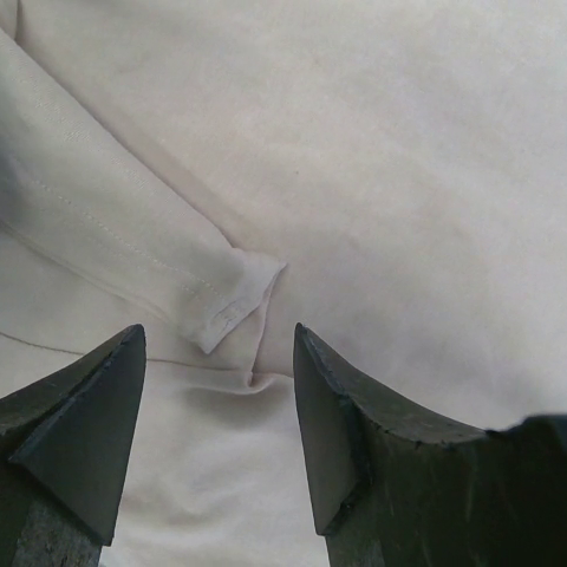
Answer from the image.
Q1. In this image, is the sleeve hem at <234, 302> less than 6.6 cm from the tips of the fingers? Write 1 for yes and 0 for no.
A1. 1

